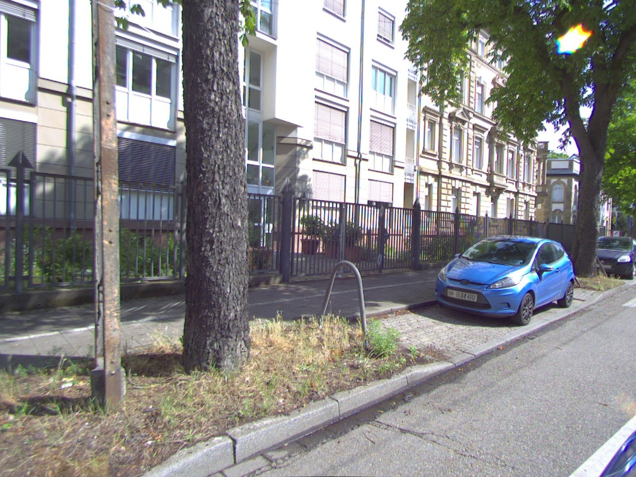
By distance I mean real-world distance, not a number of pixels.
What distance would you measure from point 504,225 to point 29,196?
17.5 m

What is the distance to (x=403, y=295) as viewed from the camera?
8060mm

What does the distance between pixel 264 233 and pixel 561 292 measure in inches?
251

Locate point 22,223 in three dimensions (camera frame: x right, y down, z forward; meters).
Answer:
(-7.80, -0.38, 10.71)

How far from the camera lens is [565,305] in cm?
837

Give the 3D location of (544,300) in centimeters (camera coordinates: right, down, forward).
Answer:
(420, 111, 718)

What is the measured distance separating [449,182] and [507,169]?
938cm

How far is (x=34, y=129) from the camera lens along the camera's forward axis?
10.9m

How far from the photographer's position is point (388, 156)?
2124cm

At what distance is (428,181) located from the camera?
23.6 meters

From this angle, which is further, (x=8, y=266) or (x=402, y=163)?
(x=402, y=163)

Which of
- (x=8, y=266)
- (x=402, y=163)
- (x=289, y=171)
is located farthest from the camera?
(x=402, y=163)

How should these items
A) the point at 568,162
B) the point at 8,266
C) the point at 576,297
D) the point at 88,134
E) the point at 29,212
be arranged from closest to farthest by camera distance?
the point at 8,266, the point at 576,297, the point at 29,212, the point at 88,134, the point at 568,162

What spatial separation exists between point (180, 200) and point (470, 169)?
2046 cm

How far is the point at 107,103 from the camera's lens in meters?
2.82

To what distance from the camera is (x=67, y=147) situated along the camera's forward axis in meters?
11.4

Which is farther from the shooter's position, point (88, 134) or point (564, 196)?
point (564, 196)

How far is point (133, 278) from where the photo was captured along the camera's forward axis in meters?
7.12

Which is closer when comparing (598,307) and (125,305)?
(125,305)

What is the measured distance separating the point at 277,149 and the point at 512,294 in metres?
12.3

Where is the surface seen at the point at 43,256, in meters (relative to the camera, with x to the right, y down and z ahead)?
(-4.26, 0.26, 6.30)

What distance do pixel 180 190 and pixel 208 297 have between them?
7.32 meters

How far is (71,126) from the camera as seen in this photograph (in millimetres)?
11290
